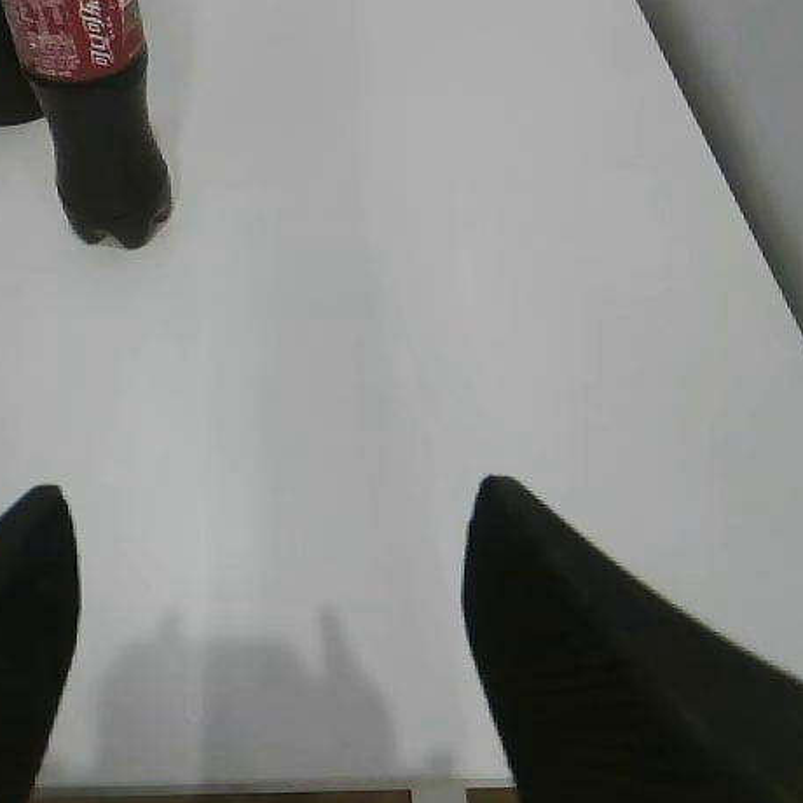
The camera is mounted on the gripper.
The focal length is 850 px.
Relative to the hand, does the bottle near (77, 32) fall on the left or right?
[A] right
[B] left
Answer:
B
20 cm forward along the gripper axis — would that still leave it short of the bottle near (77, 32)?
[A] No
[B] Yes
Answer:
B
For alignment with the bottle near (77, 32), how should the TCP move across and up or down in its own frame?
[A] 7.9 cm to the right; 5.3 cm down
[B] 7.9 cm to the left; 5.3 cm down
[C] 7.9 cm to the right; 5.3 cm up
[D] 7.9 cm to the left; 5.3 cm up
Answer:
D
